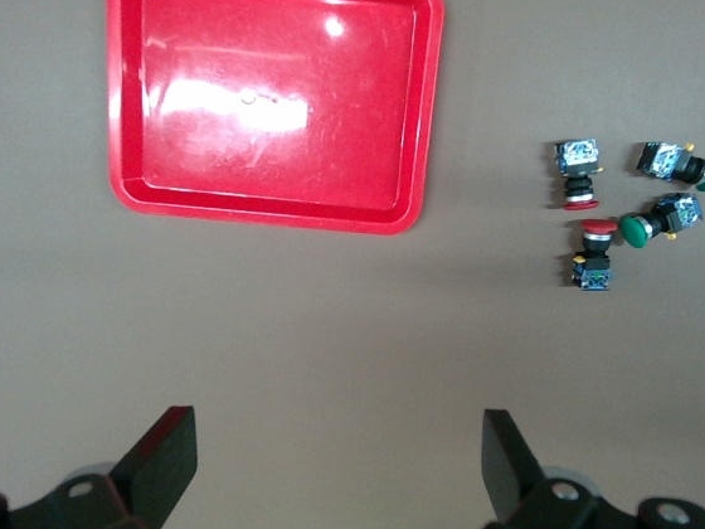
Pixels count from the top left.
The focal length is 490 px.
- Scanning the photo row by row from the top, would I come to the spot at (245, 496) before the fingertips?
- no
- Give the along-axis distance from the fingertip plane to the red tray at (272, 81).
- approximately 37.9 cm
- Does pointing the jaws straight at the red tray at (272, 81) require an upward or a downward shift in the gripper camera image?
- up
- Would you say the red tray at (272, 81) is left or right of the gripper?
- left
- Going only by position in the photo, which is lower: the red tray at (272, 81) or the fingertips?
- the fingertips
